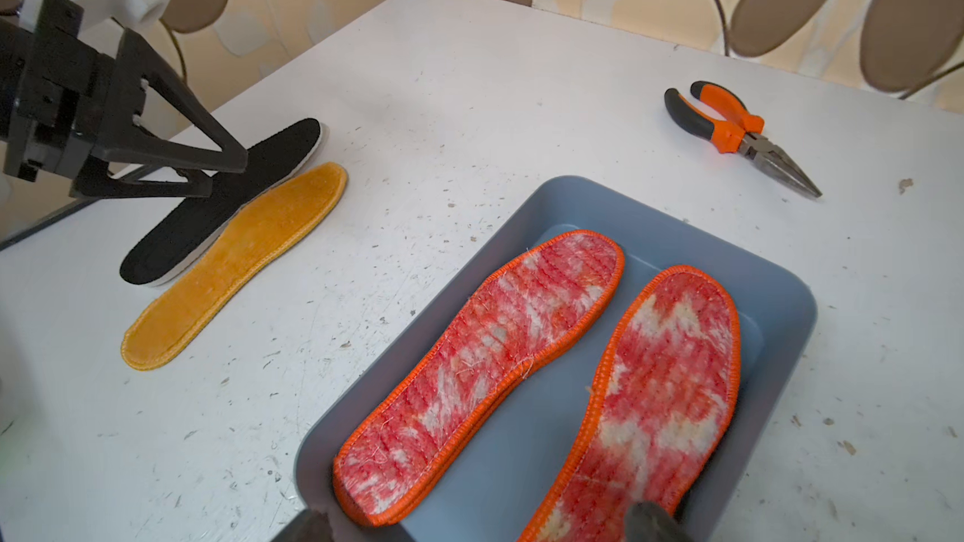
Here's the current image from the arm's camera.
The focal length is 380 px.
Prompt: Is the width of the red-speckled insole seen at (542, 298) too great for fingers that open to 4 centimeters?
Response: yes

Prompt: If the gripper picked up the red-speckled insole seen at (542, 298), would it bring it closer to the camera or farther from the camera to place it at the black insole seen at (196, 219)?
Response: farther

Prompt: Imagine sliding the orange-yellow insole seen at (285, 212) to where the black insole seen at (196, 219) is: how far left/right, up/down and forward/back does it go, by the camera's axes? No need to be exact.
Response: 10 centimeters to the left, then 0 centimeters down, then 2 centimeters forward

Prompt: To bring the red-speckled insole seen at (542, 298) to the black insole seen at (196, 219), is the motion to the right or to the left in the image?
Response: left

